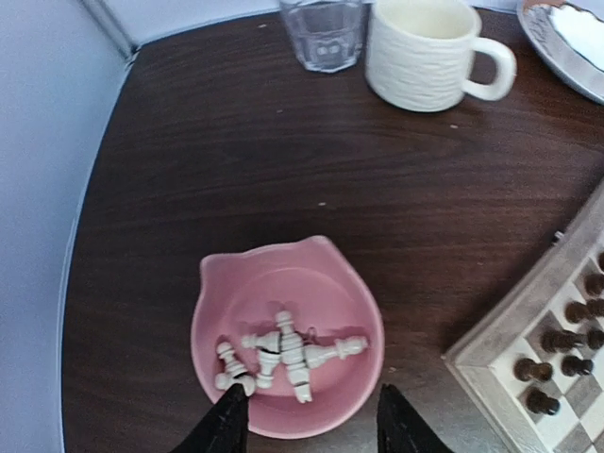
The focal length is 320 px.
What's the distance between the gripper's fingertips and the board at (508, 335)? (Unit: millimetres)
about 163 millimetres
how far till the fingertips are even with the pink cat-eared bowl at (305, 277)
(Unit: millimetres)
about 134 millimetres
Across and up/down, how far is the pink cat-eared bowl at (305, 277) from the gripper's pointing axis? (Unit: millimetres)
left: 6 millimetres, down: 36 millimetres
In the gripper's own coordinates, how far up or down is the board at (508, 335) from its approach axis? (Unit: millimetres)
down: 51 millimetres
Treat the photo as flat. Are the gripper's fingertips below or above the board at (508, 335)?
below
